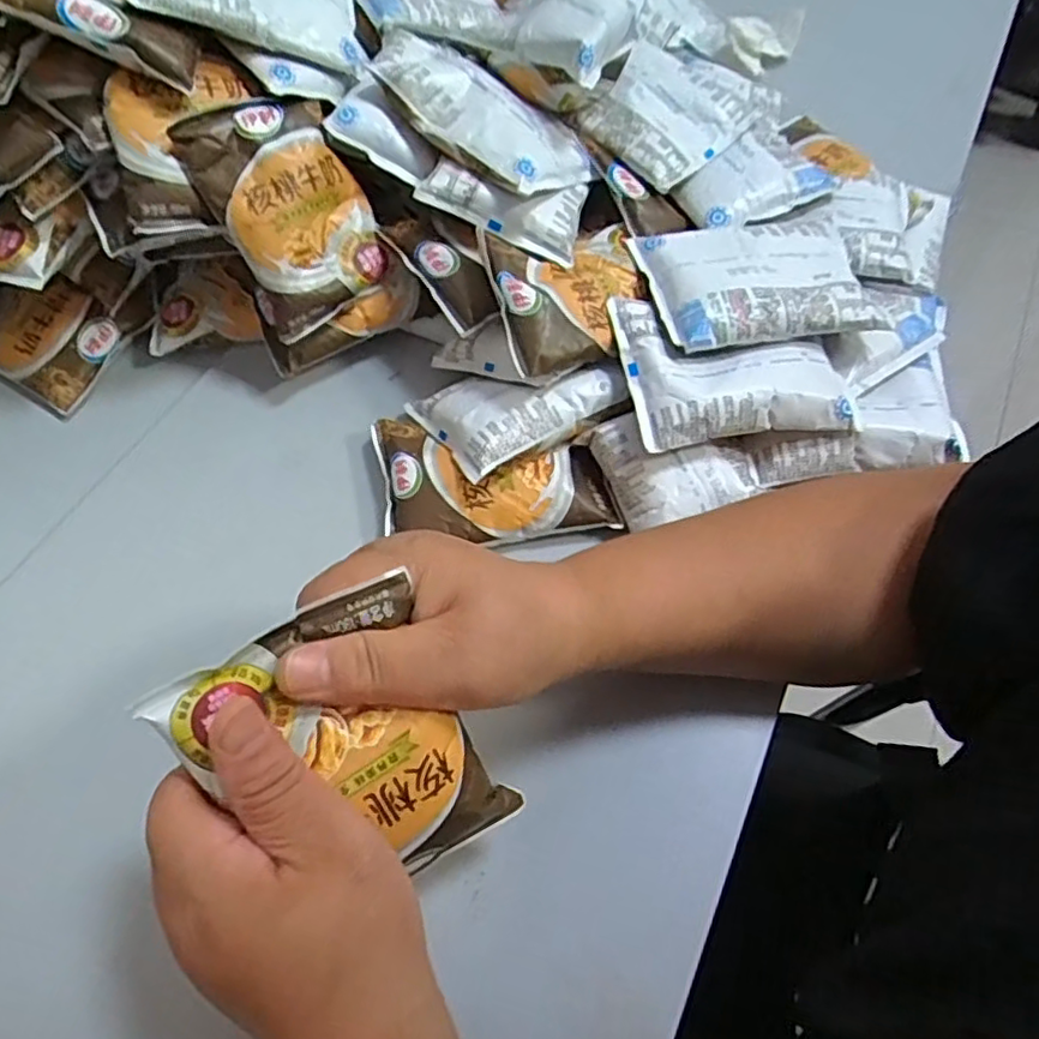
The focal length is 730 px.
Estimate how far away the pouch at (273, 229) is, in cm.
42.5
